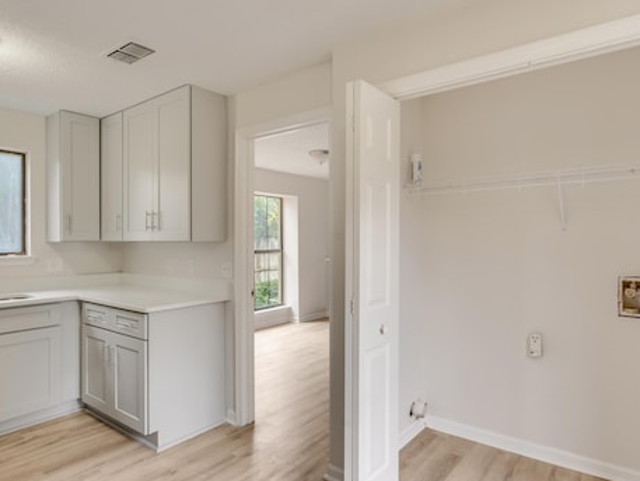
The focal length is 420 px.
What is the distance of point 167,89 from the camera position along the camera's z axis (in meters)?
3.03

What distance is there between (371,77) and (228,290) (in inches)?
72.1

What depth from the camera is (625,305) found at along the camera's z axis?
7.62ft

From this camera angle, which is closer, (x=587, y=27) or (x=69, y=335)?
(x=587, y=27)

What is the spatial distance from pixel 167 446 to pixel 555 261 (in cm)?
275

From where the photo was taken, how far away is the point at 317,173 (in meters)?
6.63

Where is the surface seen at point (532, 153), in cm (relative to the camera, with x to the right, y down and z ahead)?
(134, -55, 263)

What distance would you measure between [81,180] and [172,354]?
73.9 inches

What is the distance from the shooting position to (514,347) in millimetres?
2703

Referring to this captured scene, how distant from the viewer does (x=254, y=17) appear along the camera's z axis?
206cm

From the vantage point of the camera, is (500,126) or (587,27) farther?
(500,126)

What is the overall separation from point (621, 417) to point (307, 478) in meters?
1.80

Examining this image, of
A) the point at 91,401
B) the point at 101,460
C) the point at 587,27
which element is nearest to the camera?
the point at 587,27

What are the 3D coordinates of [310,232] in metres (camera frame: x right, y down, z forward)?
(-0.16, -0.14, 6.97)

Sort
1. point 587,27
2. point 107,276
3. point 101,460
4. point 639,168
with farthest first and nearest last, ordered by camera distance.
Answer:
point 107,276, point 101,460, point 639,168, point 587,27

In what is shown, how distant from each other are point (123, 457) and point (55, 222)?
2074mm

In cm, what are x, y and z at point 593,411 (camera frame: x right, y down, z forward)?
(159, 99, 242)

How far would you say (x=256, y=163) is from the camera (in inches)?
227

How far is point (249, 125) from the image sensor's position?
119 inches

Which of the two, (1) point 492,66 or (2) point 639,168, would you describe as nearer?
(1) point 492,66

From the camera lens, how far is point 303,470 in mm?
2493

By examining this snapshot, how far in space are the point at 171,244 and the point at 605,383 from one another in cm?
327

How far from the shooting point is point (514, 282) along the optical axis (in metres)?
2.71
